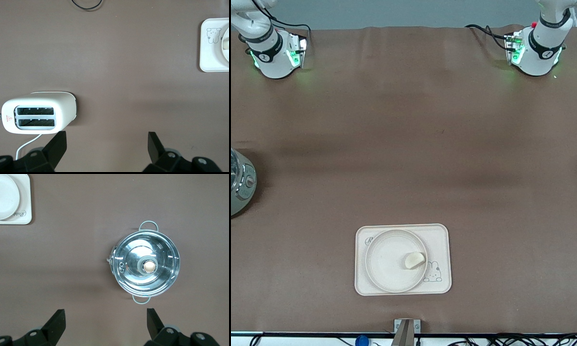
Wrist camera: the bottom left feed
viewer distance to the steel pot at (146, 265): 44.5 cm
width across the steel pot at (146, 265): 24.3 cm
